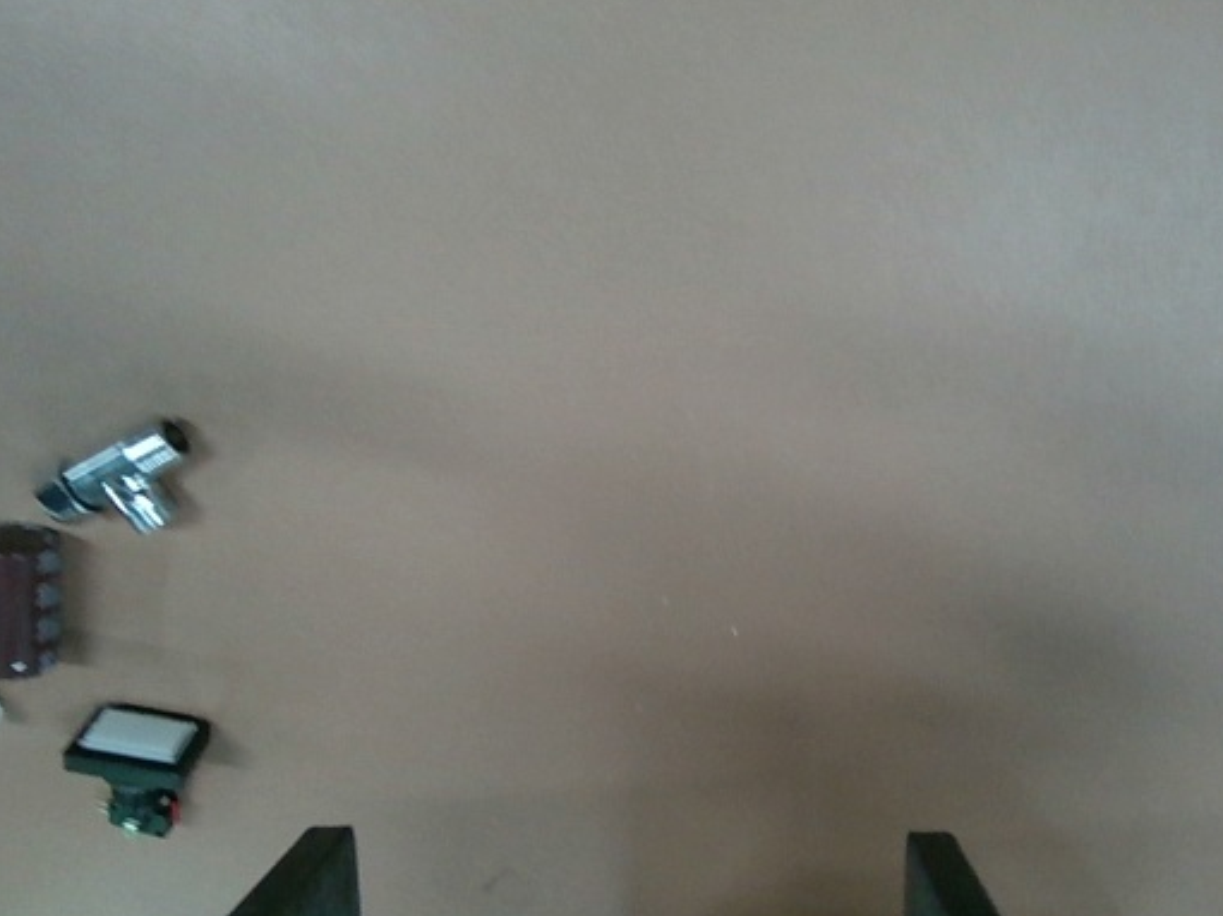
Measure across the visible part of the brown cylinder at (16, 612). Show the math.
True span: about 6.5 cm
Edges: (16, 523), (16, 677)
Apparent span = 677 - 523 = 154 px
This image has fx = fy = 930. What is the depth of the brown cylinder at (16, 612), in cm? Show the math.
Depth = focal length * true span / apparent span = 930 * 6.5 / 154 = 39.3 cm
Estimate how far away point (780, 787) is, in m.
0.465
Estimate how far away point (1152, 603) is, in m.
0.439
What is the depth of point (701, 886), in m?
0.485
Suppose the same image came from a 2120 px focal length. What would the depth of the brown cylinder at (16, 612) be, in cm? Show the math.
Depth = focal length * true span / apparent span = 2120 * 6.5 / 154 = 89.5 cm
